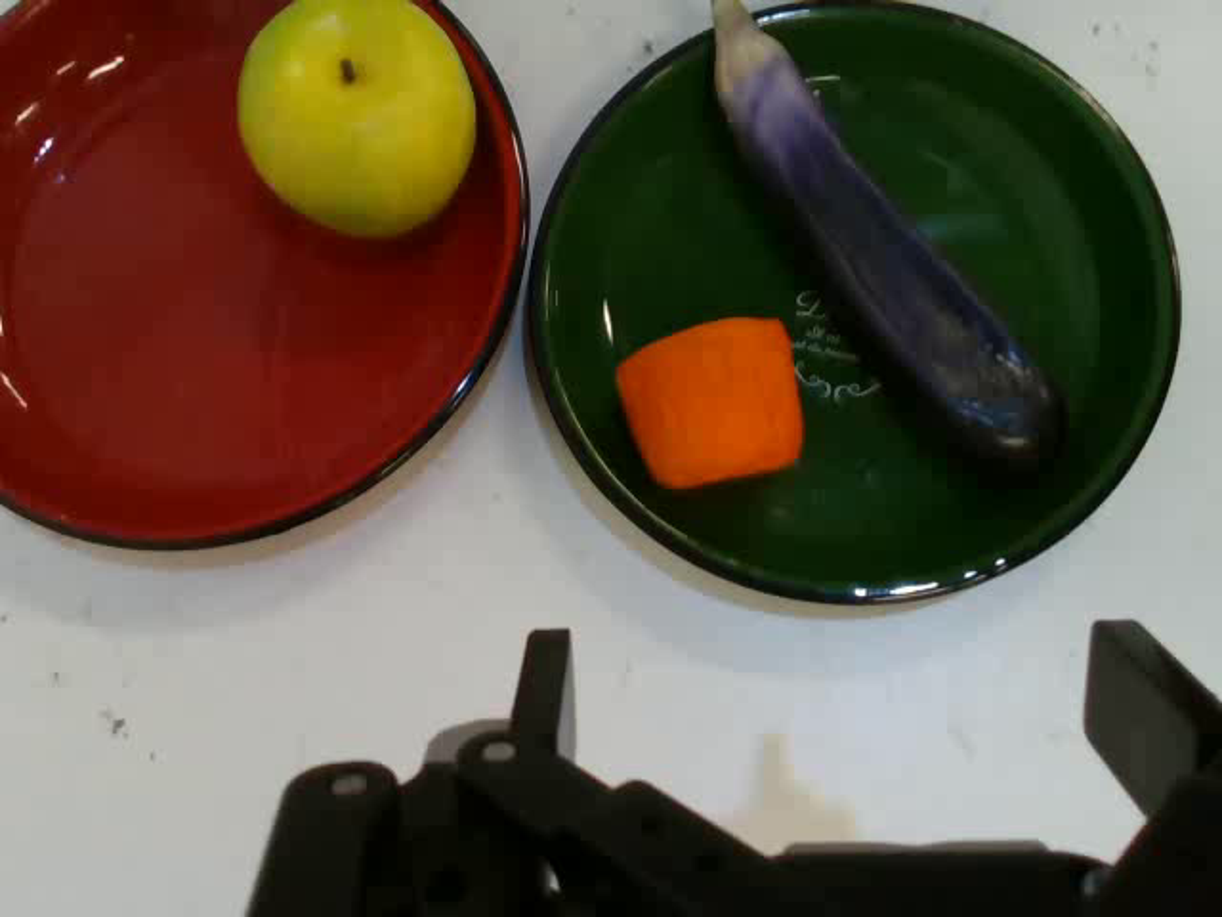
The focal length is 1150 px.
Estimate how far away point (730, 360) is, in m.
0.377
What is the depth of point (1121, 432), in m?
0.398
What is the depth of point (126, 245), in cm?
46.5
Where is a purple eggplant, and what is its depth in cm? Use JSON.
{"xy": [879, 251], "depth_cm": 40.5}
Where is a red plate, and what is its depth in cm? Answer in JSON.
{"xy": [113, 383], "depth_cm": 45.1}
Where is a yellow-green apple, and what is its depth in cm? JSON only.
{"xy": [358, 113], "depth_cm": 39.7}
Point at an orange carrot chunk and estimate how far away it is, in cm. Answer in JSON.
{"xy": [711, 402], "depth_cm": 37.8}
